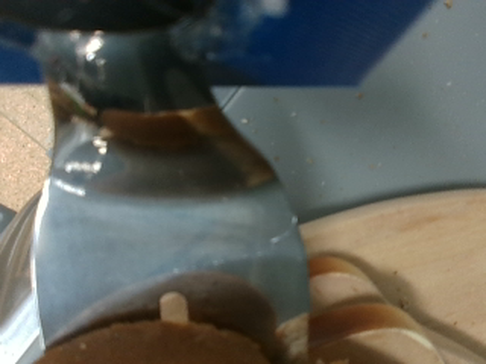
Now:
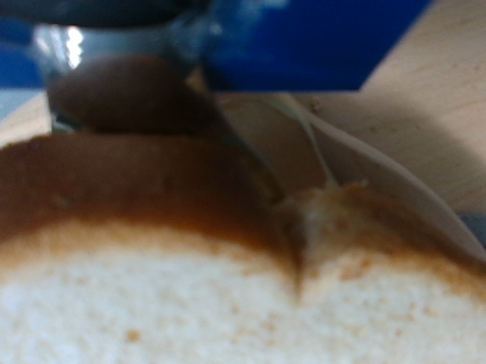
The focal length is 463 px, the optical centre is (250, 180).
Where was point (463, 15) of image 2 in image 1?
out of view
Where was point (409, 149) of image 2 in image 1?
out of view
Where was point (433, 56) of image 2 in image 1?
out of view
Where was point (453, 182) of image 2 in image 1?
out of view
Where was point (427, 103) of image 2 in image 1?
out of view
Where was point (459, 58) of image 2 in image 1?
out of view
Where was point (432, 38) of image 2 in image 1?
out of view
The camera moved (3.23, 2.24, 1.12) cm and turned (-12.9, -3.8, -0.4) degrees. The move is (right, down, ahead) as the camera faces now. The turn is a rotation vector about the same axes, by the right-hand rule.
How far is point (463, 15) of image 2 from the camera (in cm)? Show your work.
In image 1: out of view, so can't triangulate
Depth ≈ 10.4 cm
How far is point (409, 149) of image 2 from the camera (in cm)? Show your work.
In image 1: out of view, so can't triangulate
Depth ≈ 11.5 cm
